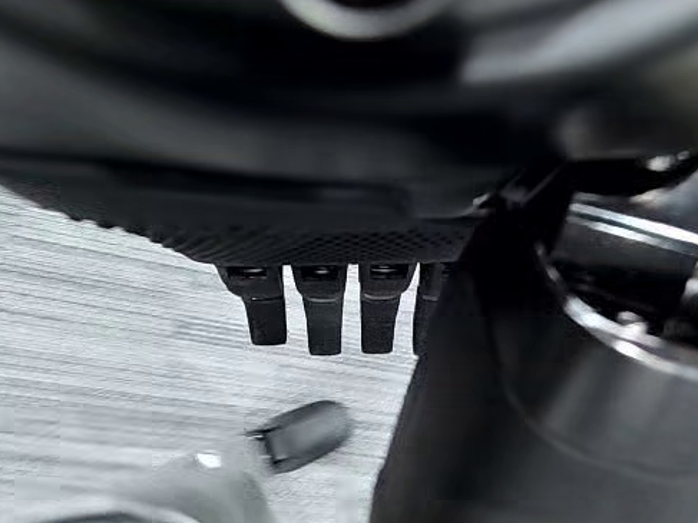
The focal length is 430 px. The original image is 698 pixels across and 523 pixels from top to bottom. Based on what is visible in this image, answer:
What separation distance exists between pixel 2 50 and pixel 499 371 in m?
0.071

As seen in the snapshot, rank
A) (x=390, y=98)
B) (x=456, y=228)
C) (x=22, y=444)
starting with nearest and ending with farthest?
(x=390, y=98) < (x=456, y=228) < (x=22, y=444)

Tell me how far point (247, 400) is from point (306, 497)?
0.154 meters

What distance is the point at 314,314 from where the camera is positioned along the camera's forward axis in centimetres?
17.6

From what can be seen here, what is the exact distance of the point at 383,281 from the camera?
0.427ft

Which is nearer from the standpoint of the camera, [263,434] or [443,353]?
[443,353]

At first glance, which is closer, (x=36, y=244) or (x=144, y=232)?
(x=144, y=232)

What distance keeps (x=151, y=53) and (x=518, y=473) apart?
6.9 centimetres

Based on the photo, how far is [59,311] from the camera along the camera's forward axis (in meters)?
0.572

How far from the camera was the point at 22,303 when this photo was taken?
22.31 inches

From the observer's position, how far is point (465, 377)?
64mm

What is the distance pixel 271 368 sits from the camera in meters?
0.607

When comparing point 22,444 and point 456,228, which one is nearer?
point 456,228

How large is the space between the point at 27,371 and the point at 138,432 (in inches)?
6.11

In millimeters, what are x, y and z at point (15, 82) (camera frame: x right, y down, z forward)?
(-38, -20, 53)

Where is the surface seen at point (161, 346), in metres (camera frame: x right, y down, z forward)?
(-0.254, 0.115, 0.584)

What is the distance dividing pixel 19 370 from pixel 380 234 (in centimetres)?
64.0

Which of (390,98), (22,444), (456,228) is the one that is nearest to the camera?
(390,98)

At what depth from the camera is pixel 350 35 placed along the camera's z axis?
4.8 cm

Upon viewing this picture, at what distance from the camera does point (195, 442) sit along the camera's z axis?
0.553 meters

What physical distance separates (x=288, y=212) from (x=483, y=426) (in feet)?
0.145

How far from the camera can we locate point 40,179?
6.4 cm

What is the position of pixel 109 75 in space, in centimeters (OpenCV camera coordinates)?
(-2.7, -2.1, 5.2)
